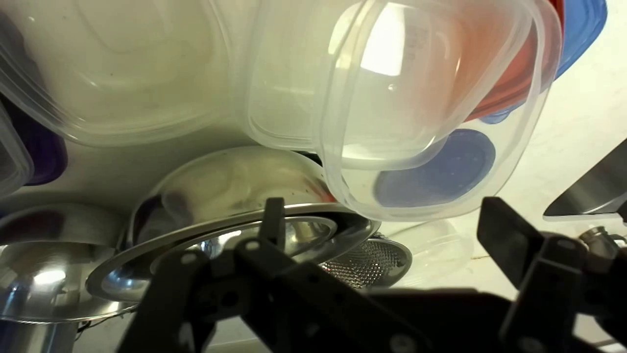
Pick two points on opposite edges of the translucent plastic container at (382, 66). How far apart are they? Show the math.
Real size ~ 22.9 cm
Opposite edges: (240, 84), (494, 84)
Size in pixels = 494 - 240 = 254 px
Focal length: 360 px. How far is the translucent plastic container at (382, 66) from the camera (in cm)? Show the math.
Distance from the camera = focal length * real size / size in pixels = 360 * 22.9 / 254 = 32.5 cm
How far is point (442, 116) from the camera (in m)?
0.327
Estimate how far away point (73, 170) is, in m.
0.387
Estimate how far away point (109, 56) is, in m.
0.308
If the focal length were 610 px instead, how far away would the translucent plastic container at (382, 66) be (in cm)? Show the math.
Distance from the camera = focal length * real size / size in pixels = 610 * 22.9 / 254 = 55.0 cm
